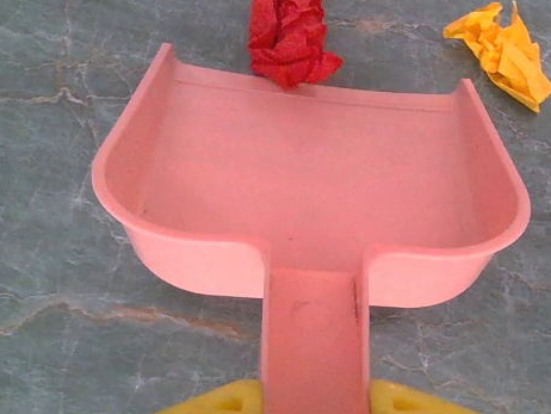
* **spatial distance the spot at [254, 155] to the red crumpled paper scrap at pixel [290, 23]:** 2.4 inches.
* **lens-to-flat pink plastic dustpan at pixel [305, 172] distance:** 7.5 inches.
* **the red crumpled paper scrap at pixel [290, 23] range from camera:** 8.1 inches.
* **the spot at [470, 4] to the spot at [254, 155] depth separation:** 2.2 inches.
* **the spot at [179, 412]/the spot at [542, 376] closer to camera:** The spot at [179, 412].
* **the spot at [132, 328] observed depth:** 7.3 inches.
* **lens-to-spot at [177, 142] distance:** 7.6 inches.
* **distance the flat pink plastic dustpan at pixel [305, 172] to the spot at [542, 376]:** 5.1 inches.
